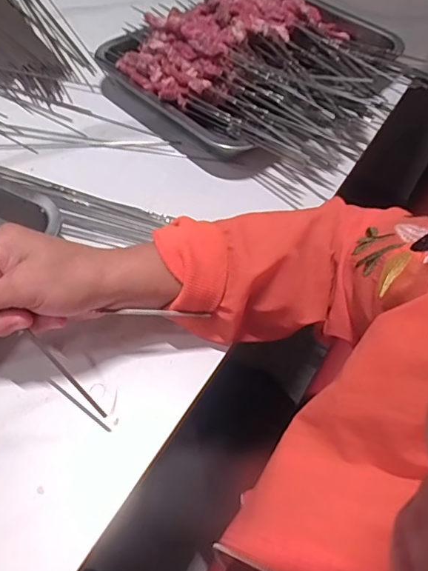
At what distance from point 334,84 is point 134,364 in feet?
1.230

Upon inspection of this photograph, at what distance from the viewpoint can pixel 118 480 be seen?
31.9 centimetres

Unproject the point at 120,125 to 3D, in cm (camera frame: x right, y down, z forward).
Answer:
(-11.3, -19.3, 53.8)

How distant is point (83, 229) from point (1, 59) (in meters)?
0.335

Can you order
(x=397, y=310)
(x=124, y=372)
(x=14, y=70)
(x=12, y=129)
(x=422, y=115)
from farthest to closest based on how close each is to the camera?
(x=422, y=115)
(x=14, y=70)
(x=12, y=129)
(x=124, y=372)
(x=397, y=310)

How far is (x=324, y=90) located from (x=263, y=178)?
0.379 feet

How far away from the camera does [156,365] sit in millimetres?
367

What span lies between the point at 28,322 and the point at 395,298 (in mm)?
235

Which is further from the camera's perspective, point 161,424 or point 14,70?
point 14,70

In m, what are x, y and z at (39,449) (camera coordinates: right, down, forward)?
(-0.124, 0.116, 0.325)

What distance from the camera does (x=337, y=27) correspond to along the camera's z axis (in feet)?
2.128

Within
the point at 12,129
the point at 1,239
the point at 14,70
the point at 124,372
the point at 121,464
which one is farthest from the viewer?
the point at 14,70

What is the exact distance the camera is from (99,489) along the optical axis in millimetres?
315

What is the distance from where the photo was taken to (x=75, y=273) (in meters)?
0.293

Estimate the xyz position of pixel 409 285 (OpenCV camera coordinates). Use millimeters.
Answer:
(118, 0, 284)

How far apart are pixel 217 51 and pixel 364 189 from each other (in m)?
1.293

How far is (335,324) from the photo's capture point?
365 mm

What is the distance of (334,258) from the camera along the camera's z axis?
0.359 metres

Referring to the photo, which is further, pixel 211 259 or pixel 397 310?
pixel 211 259

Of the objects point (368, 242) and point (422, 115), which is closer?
point (368, 242)

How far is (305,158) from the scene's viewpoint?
510 millimetres

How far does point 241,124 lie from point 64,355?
29.8 cm

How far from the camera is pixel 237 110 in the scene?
1.642 feet
